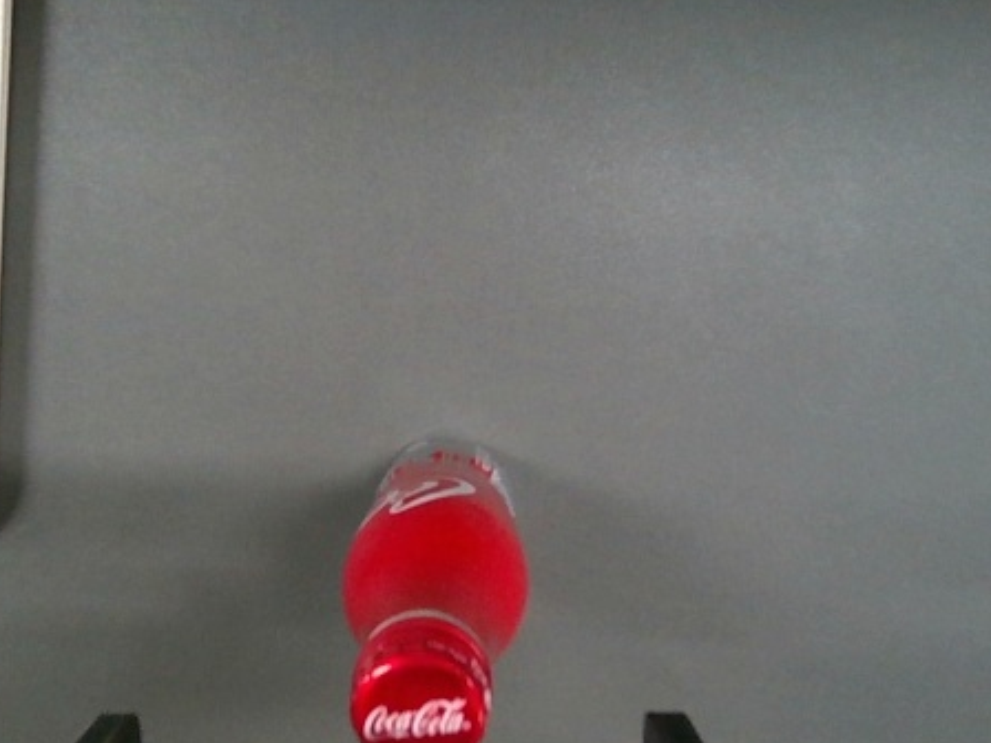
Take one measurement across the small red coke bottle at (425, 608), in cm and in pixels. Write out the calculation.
Actual span ≈ 4.6 cm
Opposite edges: (346, 608), (523, 608)
Span in the image = 523 − 346 = 177 px
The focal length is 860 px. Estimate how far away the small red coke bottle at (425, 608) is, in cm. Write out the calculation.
Depth = focal length × actual span / span in the image = 860 × 4.6 / 177 = 22.4 cm
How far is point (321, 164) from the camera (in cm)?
31.9
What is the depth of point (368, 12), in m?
0.313
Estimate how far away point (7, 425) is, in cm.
33.2
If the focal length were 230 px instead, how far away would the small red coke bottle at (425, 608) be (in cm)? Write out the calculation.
Depth = focal length × actual span / span in the image = 230 × 4.6 / 177 = 6.0 cm
